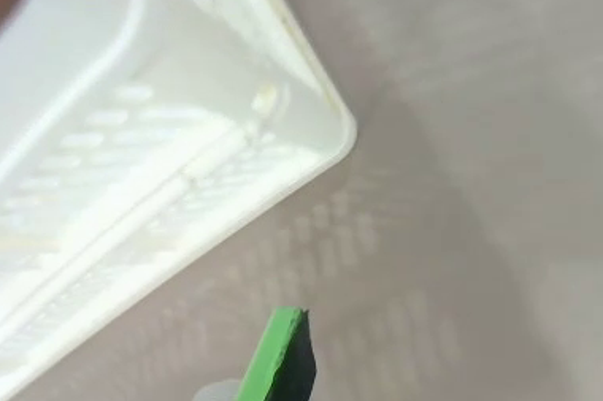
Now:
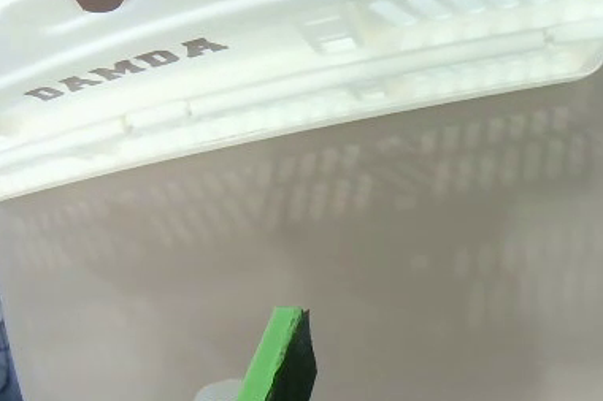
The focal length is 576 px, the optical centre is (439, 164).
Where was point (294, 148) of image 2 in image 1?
[142, 314]
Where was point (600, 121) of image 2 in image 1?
[377, 190]
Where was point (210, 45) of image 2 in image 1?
out of view
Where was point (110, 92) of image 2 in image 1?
out of view
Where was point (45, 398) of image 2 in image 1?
out of view
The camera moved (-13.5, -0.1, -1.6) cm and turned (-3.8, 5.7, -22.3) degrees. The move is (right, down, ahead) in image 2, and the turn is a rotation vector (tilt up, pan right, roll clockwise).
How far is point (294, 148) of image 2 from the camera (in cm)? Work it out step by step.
In image 1: (142, 314)
Lens distortion: too large to triangulate
Depth by eye ≈ 28.4 cm
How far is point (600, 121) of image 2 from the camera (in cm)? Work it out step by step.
In image 1: (377, 190)
Lens distortion: small
Corrected for the turn = (377, 190) rotated by (3.8, -5.7, 22.3) degrees = (322, 116)
Disparity in x = 322 − 600 = -278 px
Pixels from centre = 322 − 439 = -117 px
Depth = (focal length × move right − pixels from centre × move ahead) / disparity = (576 × (-13.5) − (-117) × (-1.6)) / (-278) = (-7776 − 187.2) / (-278) = -7963.2 / (-278) = 28.6 cm
